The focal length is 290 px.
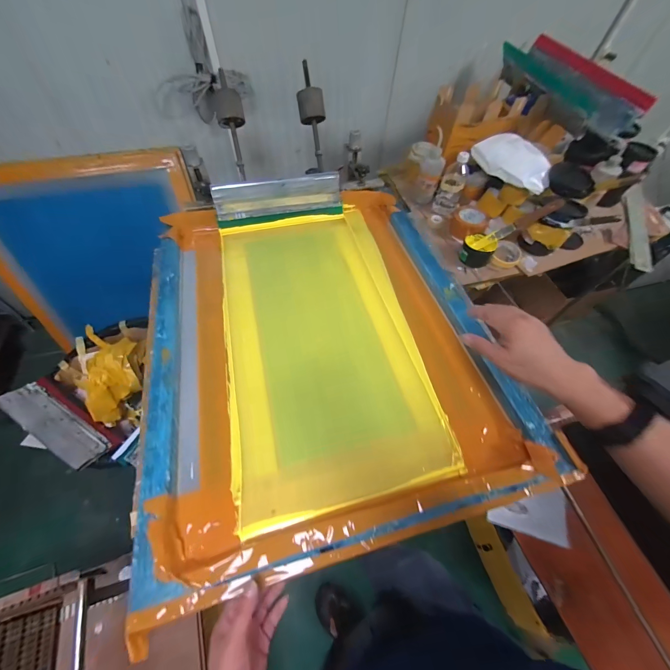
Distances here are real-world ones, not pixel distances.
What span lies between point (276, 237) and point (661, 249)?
230.4cm

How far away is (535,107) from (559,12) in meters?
0.60

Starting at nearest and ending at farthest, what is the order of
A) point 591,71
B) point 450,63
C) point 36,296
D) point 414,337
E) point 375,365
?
1. point 375,365
2. point 414,337
3. point 591,71
4. point 36,296
5. point 450,63

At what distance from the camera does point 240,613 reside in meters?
0.36

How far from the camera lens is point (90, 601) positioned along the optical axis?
58.1 cm

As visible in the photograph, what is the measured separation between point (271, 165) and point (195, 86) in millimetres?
376

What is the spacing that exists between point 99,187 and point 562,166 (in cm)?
175.9

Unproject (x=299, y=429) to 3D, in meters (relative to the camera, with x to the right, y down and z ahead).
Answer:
(-0.067, 0.177, 0.552)

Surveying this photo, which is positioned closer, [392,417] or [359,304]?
[392,417]

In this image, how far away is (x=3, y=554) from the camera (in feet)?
3.54

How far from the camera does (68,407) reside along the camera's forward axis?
90.1cm

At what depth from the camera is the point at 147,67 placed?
103.1 centimetres

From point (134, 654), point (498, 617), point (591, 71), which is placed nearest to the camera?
point (134, 654)

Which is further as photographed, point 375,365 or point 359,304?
point 359,304

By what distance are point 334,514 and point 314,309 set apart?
0.42 metres

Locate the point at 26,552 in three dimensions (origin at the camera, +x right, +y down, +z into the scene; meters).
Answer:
(-1.179, 0.831, 1.120)

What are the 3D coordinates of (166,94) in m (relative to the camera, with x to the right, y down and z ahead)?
(-0.567, -0.808, 0.986)

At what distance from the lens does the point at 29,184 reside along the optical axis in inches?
44.79

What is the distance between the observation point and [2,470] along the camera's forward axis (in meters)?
1.10

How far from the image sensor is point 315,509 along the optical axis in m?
0.49

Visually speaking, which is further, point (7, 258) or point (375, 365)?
point (7, 258)

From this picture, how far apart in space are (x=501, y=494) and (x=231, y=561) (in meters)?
0.42

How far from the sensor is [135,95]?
1.07 metres
